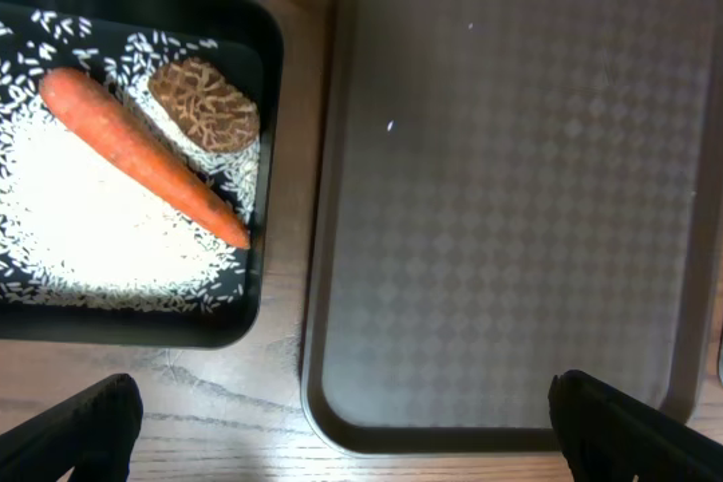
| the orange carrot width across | 24 millimeters |
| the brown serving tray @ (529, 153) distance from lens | 301 millimeters |
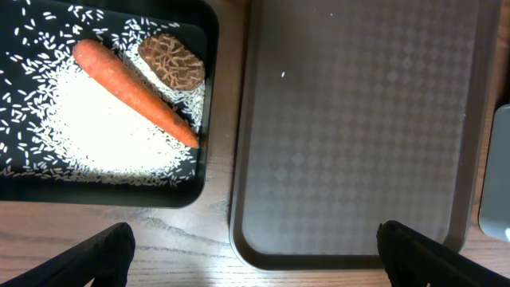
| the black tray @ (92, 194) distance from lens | 247 millimeters |
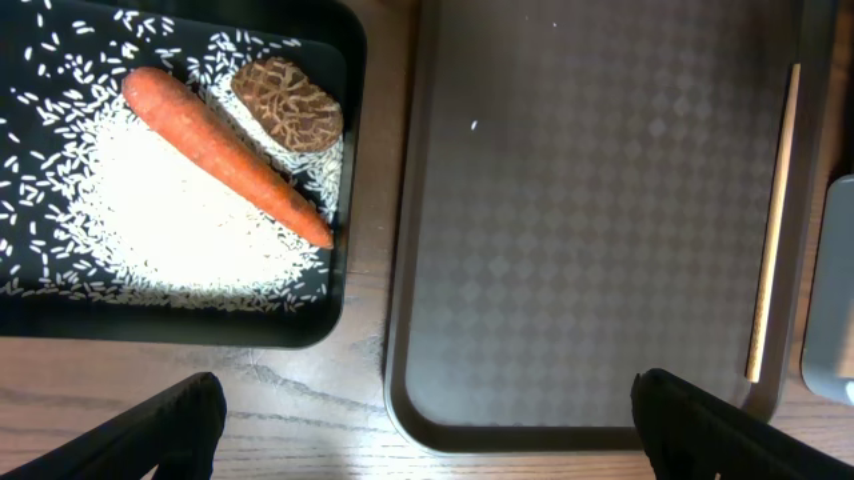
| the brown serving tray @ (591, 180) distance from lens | 298 millimeters |
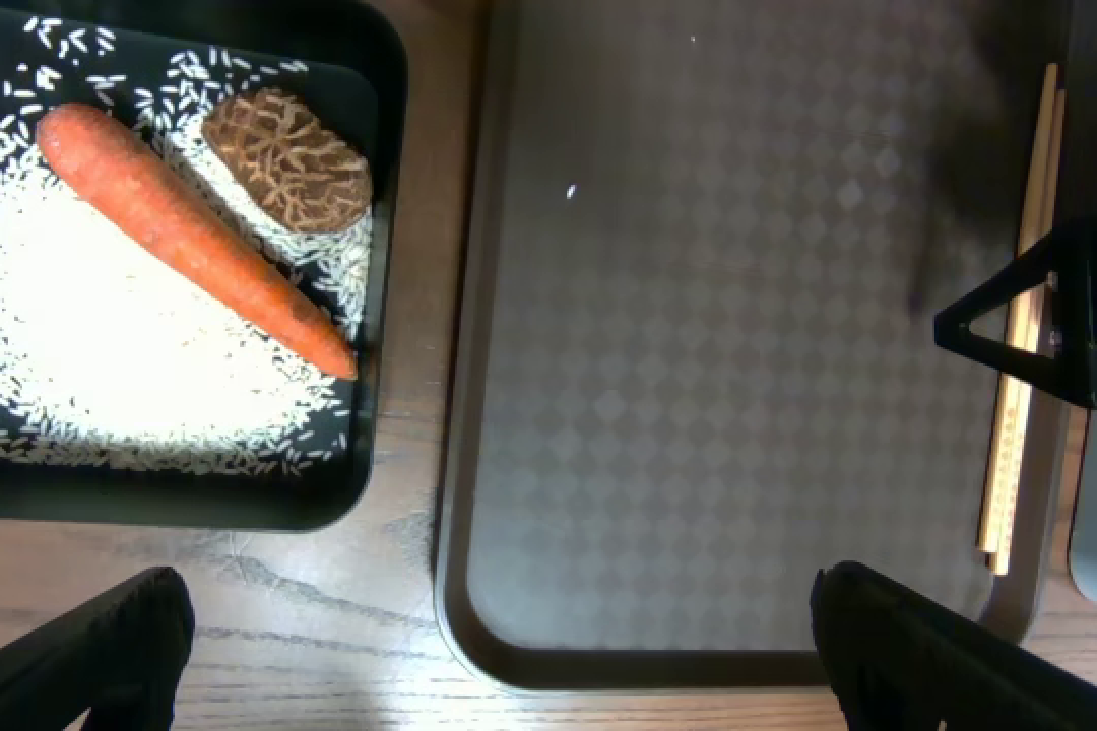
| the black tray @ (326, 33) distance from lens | 247 millimeters |
